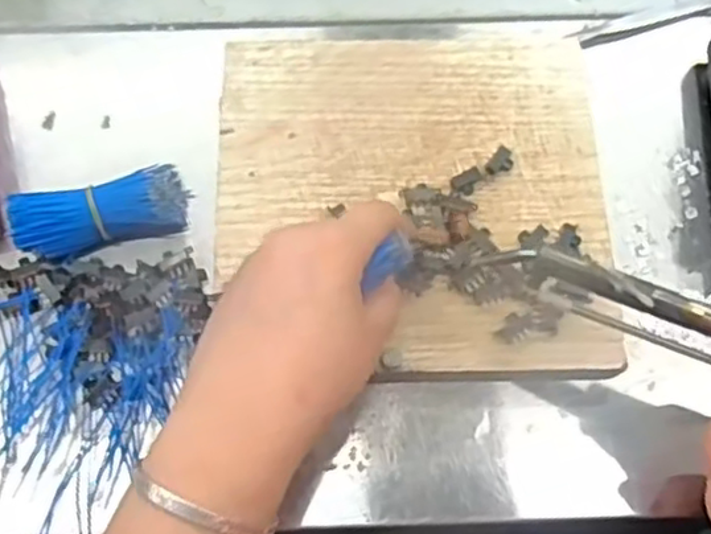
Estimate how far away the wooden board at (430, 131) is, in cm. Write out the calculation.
Edges: (216, 209), (606, 211)
Real size ≈ 21.5 cm
Apparent size = √((606 − 216)² + (211 − 209)²) = 390 px
Focal length ≈ 800 px
Distance from the camera = focal length × real size ÷ apparent size = 800 × 21.5 ÷ 390 = 44.1 cm
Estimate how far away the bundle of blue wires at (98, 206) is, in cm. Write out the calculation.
Edges: (9, 233), (191, 196)
Real size ≈ 10.1 cm
Apparent size = √((191 − 9)² + (233 − 196)²) = 186 px
Distance from the camera = focal length × real size ÷ apparent size = 800 × 10.1 ÷ 186 = 43.4 cm
